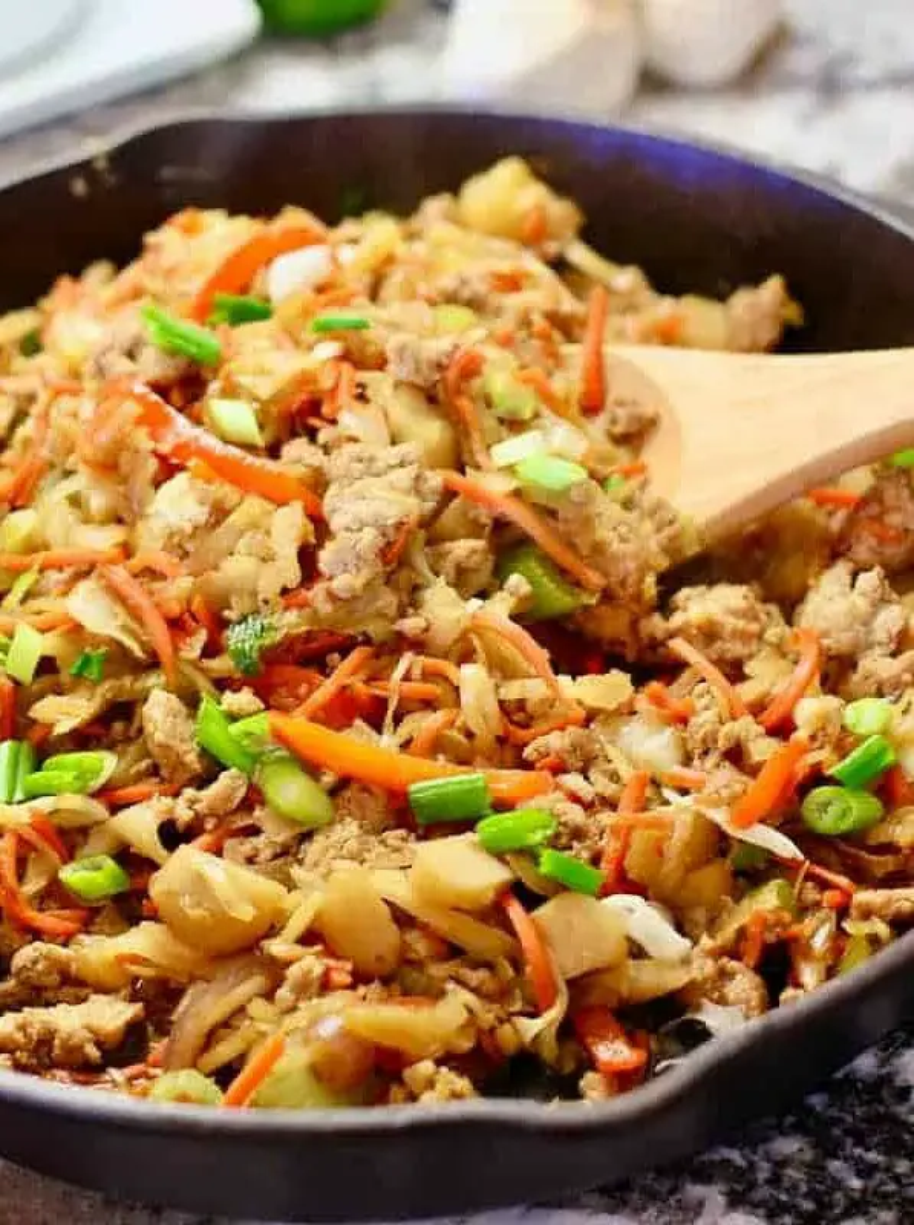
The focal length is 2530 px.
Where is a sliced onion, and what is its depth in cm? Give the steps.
Pixel: (648, 927)
Opposite edges: (611, 895), (686, 956)
Apparent size = √((686 − 611)² + (956 − 895)²) = 97 px
Physical size ≈ 2.1 cm
Depth = focal length × physical size ÷ apparent size = 2530 × 2.1 ÷ 97 = 54.8 cm
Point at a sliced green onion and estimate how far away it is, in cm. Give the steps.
Pixel: (541, 584)
Opposite edges: (509, 550), (568, 613)
Apparent size = √((568 − 509)² + (613 − 550)²) = 86 px
Physical size ≈ 2.1 cm
Depth = focal length × physical size ÷ apparent size = 2530 × 2.1 ÷ 86 = 61.8 cm
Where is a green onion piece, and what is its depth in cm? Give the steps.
Pixel: (449, 800)
Opposite edges: (409, 803), (490, 795)
Apparent size = √((490 − 409)² + (803 − 795)²) = 81 px
Physical size ≈ 1.8 cm
Depth = focal length × physical size ÷ apparent size = 2530 × 1.8 ÷ 81 = 56.2 cm
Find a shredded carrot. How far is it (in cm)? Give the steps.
Pixel: (389, 763)
Opposite edges: (273, 732), (548, 790)
Apparent size = √((548 − 273)² + (790 − 732)²) = 281 px
Physical size ≈ 6.4 cm
Depth = focal length × physical size ÷ apparent size = 2530 × 6.4 ÷ 281 = 57.6 cm
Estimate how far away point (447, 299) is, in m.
0.681
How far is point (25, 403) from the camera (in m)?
0.683
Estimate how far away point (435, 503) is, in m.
0.608
